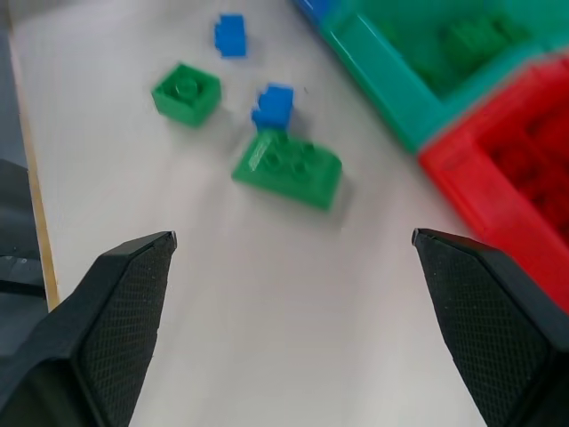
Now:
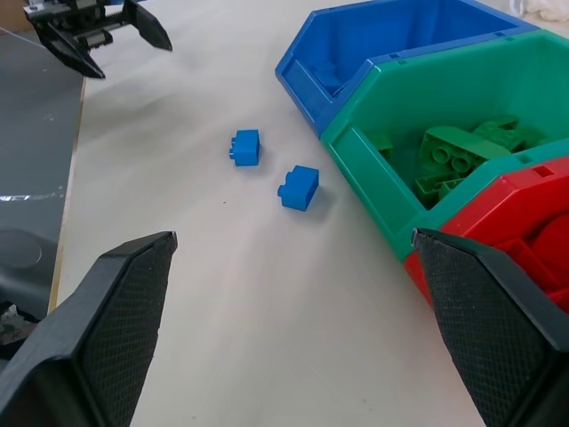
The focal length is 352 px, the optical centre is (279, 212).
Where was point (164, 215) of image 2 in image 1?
[148, 111]
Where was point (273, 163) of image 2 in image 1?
[261, 53]
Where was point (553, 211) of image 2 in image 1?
[559, 101]
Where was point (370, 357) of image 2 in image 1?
[379, 242]
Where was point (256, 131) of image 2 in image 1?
[241, 16]
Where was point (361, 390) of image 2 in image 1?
[374, 270]
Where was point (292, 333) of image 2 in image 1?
[305, 224]
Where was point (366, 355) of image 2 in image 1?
[376, 240]
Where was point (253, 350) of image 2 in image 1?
[269, 242]
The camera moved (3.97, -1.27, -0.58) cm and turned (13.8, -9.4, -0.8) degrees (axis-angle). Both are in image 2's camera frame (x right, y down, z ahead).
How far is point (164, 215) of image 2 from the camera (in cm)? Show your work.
Same point in image 1: (148, 111)
Lens distortion: small
Corrected for the turn = (148, 111) rotated by (-13.8, 9.4, 0.8) degrees = (215, 200)
Shift in x = 215 - 164 = 51 px
Pixels from centre = 215 - 279 = -64 px
Depth = (focal length * move right - pixels from centre * move ahead) / shift = (352 * 3.97 - (-64) * (-0.58)) / 51 = (1397.44 - 37.12) / 51 = 1360.32 / 51 = 26.7 cm
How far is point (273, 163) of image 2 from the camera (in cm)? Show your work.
Same point in image 1: (261, 53)
Lens distortion: small
Corrected for the turn = (261, 53) rotated by (-13.8, 9.4, 0.8) degrees = (320, 146)
Shift in x = 320 - 273 = 47 px
Pixels from centre = 320 - 279 = 41 px
Depth = (focal length * move right - pixels from centre * move ahead) / shift = (352 * 3.97 - 41 * (-0.58)) / 47 = (1397.44 - (-23.78)) / 47 = 1421.22 / 47 = 30.2 cm
